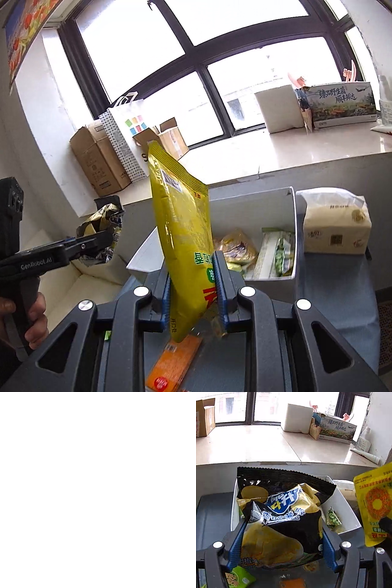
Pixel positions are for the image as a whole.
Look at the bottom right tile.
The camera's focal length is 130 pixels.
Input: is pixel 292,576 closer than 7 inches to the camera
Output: no
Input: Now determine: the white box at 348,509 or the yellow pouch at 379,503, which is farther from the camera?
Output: Looks like the white box.
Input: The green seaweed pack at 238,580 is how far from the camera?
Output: Somewhere near 20.6 centimeters.
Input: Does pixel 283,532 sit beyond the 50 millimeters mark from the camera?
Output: yes
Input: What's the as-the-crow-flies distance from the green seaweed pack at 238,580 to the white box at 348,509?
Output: Around 32.7 centimeters, point to point.
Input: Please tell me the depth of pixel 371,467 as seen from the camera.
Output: Its depth is about 57.7 centimeters.
